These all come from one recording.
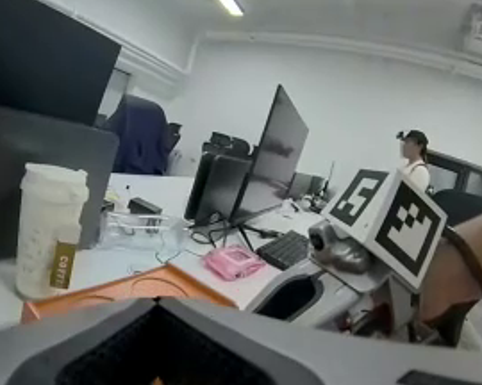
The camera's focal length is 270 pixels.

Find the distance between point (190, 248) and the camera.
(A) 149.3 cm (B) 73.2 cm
B
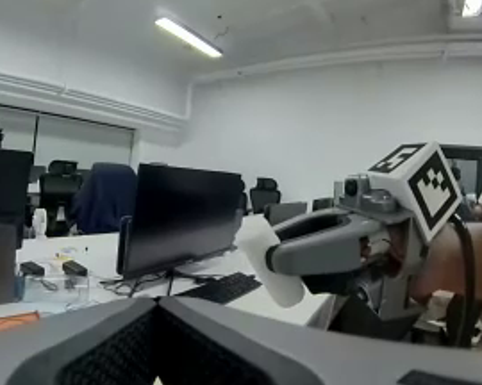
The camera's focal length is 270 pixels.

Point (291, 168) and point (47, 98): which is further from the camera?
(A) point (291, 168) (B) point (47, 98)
A
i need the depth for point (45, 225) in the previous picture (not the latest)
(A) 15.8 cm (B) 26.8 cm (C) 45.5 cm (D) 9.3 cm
B
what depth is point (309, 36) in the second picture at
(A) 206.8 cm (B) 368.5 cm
B
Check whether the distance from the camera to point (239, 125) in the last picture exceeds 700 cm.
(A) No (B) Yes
A
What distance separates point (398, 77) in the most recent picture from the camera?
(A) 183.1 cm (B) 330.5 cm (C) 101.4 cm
B
